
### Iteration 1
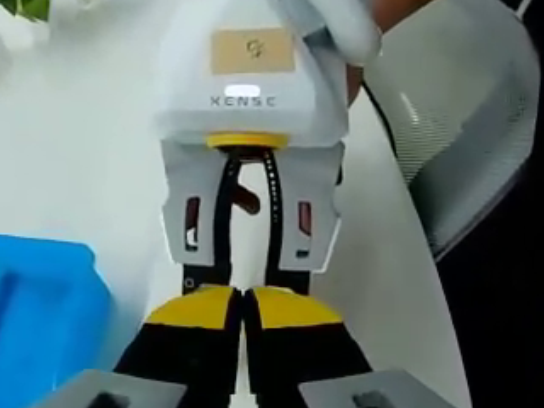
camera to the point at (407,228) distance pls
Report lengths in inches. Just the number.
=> 11.2

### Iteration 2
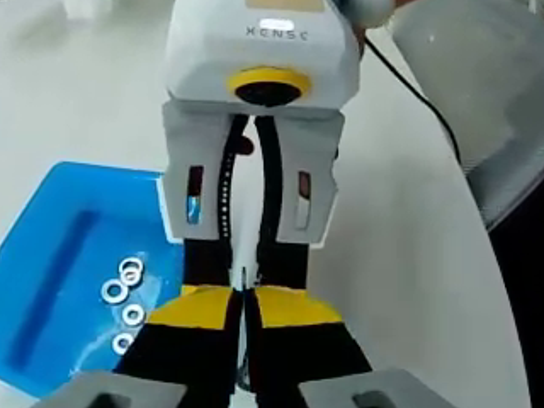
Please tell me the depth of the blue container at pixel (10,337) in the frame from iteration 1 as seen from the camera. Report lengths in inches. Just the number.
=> 8.2
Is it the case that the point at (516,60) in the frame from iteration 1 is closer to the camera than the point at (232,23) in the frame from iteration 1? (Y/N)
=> N
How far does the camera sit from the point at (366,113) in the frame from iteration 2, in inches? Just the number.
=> 15.7
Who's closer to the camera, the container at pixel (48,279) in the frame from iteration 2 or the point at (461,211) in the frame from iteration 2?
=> container at pixel (48,279) in the frame from iteration 2
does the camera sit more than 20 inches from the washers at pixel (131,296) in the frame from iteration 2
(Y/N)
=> N
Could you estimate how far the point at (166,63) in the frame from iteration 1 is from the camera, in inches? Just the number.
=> 4.0
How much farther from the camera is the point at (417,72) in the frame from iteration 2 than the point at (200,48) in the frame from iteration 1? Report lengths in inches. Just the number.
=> 15.3
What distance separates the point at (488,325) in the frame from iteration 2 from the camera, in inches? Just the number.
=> 8.7
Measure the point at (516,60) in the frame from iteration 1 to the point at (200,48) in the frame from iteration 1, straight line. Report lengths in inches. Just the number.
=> 10.7
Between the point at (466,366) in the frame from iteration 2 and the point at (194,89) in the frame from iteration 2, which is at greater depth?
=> point at (466,366) in the frame from iteration 2
